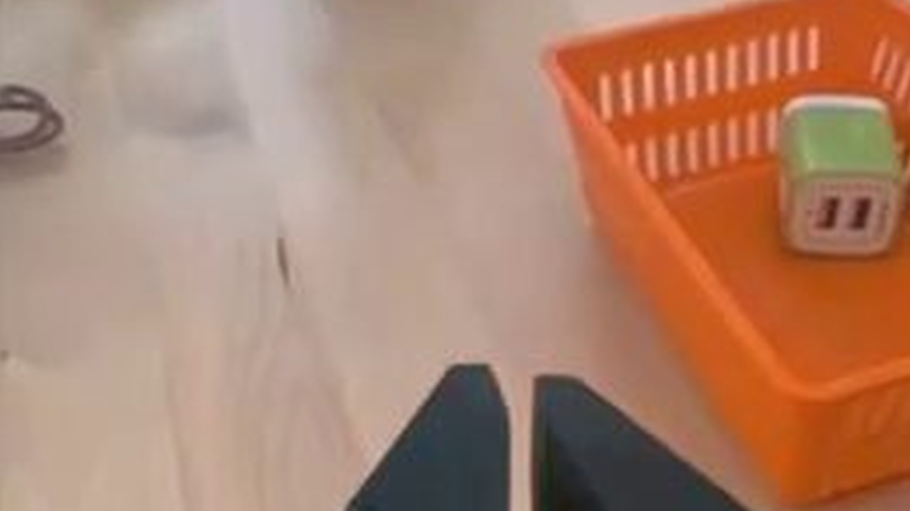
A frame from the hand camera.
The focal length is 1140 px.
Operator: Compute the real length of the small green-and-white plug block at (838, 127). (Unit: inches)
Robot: Roughly 1.9 inches at its longest.
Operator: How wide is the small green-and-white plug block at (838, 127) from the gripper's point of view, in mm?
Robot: Looks like 33 millimetres.
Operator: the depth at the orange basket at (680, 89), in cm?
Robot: 35.2 centimetres.
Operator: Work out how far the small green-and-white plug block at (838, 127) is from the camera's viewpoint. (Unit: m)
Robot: Somewhere near 0.332 metres.
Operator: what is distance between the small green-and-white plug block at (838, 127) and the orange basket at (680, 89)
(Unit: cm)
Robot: That's roughly 4.9 centimetres.
